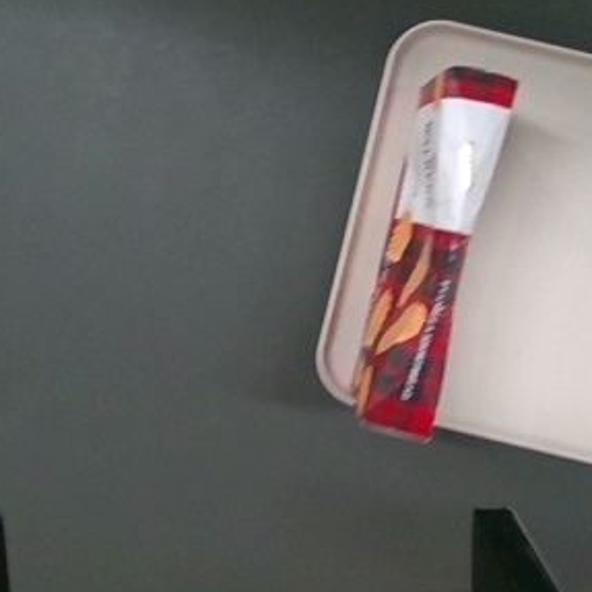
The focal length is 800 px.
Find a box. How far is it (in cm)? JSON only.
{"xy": [428, 250], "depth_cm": 45.7}
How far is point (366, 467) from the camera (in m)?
0.559
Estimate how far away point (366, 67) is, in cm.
54.1
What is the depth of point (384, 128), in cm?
54.0
